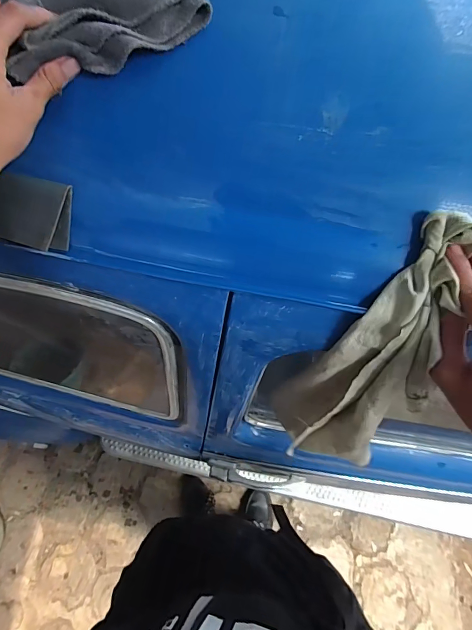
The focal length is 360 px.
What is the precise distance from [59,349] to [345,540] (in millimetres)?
1262

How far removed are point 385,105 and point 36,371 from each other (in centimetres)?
148.7

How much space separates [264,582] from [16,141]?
20.95 inches

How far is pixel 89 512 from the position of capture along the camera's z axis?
4.353ft

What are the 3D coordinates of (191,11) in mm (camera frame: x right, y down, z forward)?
(-35, -237, 262)

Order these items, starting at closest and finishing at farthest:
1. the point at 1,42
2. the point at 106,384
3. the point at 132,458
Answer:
1. the point at 1,42
2. the point at 132,458
3. the point at 106,384

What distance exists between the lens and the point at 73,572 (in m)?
1.273

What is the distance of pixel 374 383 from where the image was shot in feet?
1.098

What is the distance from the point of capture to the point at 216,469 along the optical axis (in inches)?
27.93

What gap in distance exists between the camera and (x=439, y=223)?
0.273 metres

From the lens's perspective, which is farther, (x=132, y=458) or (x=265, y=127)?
(x=132, y=458)

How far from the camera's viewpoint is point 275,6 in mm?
279

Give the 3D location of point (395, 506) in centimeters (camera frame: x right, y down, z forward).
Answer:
(50.8, 60.5, 124.3)

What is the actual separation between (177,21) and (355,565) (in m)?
1.573

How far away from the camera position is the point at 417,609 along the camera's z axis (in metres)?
1.276

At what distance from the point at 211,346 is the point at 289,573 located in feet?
1.092

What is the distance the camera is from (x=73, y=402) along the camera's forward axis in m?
0.667

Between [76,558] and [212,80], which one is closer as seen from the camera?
[212,80]

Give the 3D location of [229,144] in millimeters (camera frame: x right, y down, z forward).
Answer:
(-6, -136, 277)

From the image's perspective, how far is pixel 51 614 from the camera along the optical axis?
1.227 meters

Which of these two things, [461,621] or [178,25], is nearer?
[178,25]

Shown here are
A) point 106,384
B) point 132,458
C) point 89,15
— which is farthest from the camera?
point 106,384

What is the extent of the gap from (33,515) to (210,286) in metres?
1.476
